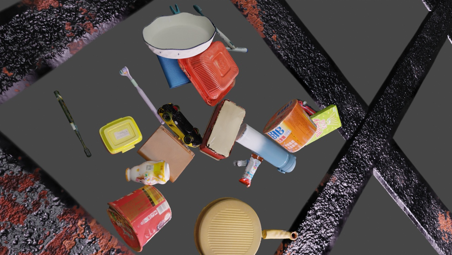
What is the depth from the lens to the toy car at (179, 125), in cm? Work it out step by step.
Edges: (163, 104), (198, 146)
Actual span across the line of sight ≈ 15.3 cm
Span in pixels = √((198 - 163)² + (146 - 104)²) = 55 px
Focal length ≈ 320 px
Distance = focal length × actual span / span in pixels = 320 × 15.3 / 55 = 89.0 cm
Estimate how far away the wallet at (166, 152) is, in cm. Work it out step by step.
Edges: (149, 138), (184, 169)
Actual span across the line of sight ≈ 13.1 cm
Span in pixels = √((184 - 149)² + (169 - 138)²) = 47 px
Distance = focal length × actual span / span in pixels = 320 × 13.1 / 47 = 89.2 cm
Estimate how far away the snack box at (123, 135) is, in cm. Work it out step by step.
Edges: (103, 144), (138, 127)
Actual span across the line of sight ≈ 9.9 cm
Span in pixels = √((138 - 103)² + (144 - 127)²) = 39 px
Distance = focal length × actual span / span in pixels = 320 × 9.9 / 39 = 81.2 cm
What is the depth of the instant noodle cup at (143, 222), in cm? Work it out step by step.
Edges: (117, 232), (166, 199)
Actual span across the line of sight ≈ 14.5 cm
Span in pixels = √((166 - 117)² + (232 - 199)²) = 59 px
Distance = focal length × actual span / span in pixels = 320 × 14.5 / 59 = 78.6 cm
